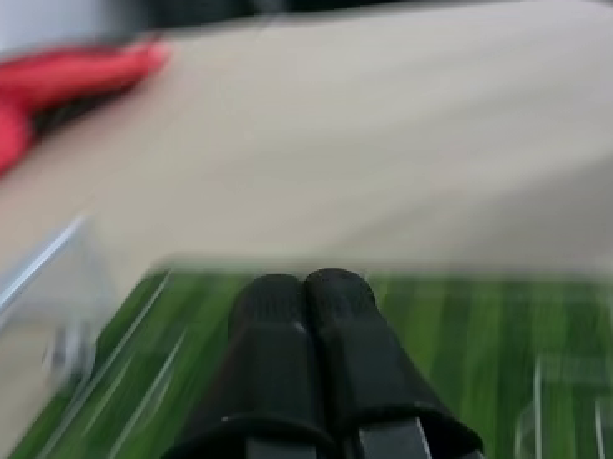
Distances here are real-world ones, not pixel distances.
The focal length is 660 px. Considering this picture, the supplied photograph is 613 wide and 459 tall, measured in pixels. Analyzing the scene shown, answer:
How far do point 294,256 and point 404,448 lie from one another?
0.951ft

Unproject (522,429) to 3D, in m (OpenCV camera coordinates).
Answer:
(0.074, 0.069, 0.227)

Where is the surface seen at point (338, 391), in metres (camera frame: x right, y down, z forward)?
(0.003, 0.017, 0.067)

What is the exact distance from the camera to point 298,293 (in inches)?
3.54

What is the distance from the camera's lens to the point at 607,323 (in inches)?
10.56

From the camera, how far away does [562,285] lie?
0.965 feet

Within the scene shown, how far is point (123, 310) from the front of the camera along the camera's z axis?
1.080 ft

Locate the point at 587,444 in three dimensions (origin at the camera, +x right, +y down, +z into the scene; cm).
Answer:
(9.2, 7.1, 21.7)

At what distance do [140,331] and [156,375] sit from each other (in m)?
0.036

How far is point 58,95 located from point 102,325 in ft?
1.127

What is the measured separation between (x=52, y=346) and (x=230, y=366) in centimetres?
26.6

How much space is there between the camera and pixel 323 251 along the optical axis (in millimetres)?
352

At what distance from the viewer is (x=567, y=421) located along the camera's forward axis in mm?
227

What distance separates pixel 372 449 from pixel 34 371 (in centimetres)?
27.2

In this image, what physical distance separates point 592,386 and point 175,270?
8.37 inches

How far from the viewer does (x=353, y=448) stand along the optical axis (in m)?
0.062

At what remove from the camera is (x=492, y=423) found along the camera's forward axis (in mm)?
232

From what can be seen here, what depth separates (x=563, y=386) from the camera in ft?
0.794
